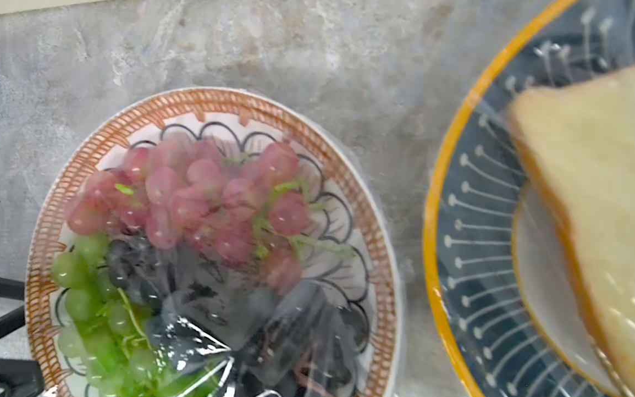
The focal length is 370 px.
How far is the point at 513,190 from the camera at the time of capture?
18.8cm

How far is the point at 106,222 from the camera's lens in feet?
0.574

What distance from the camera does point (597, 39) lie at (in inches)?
6.92

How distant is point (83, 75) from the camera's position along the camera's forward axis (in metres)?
0.244

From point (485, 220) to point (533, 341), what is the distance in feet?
0.163

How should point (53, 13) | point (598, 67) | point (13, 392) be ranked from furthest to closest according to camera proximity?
point (53, 13)
point (598, 67)
point (13, 392)

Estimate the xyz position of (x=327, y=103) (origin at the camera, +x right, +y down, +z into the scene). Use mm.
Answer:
(3, -49, 222)

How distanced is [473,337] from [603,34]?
4.59 inches

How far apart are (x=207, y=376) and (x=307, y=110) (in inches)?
5.72

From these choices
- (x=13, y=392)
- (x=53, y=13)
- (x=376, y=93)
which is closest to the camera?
(x=13, y=392)

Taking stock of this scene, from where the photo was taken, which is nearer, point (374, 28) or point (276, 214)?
point (276, 214)

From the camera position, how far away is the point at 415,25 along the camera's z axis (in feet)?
0.730

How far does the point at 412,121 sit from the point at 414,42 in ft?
0.128

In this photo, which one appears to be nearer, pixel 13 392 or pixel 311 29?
pixel 13 392

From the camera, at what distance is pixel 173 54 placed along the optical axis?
0.237 meters

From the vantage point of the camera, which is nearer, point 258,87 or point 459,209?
point 459,209

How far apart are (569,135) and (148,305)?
18.0 cm

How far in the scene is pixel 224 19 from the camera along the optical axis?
0.775ft

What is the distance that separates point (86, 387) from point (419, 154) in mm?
213

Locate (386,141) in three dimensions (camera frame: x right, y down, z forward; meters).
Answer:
(0.033, -0.027, 0.215)

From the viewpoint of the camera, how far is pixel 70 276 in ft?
0.562

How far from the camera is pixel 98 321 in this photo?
0.544ft

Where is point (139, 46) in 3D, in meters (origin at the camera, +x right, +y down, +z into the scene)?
(-0.121, -0.097, 0.241)
